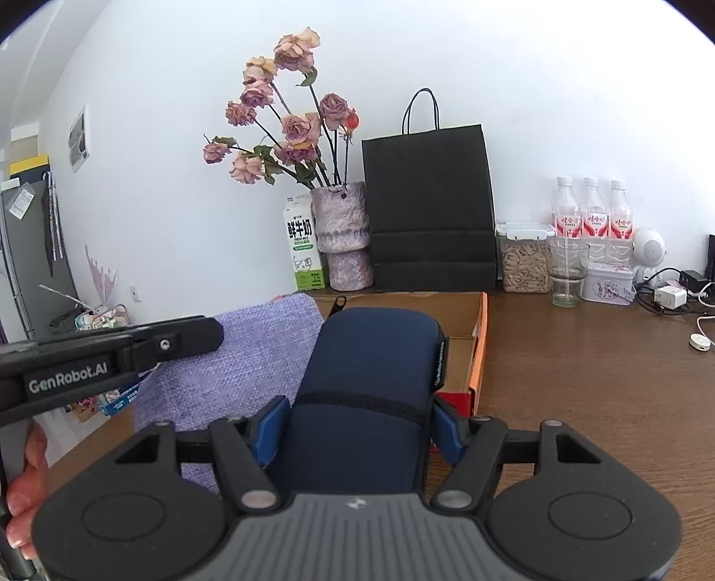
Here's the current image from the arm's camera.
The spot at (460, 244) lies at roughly 59.9 centimetres from the camera.
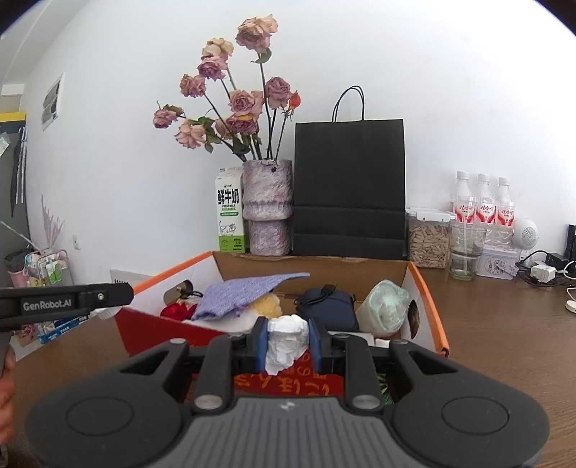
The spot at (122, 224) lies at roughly 99.9 centimetres from the camera.
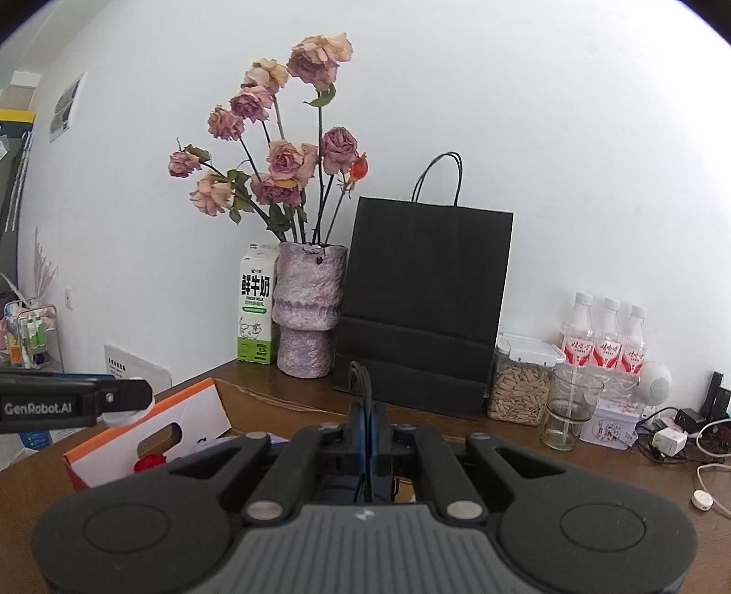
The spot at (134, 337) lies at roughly 92.5 centimetres from the camera.
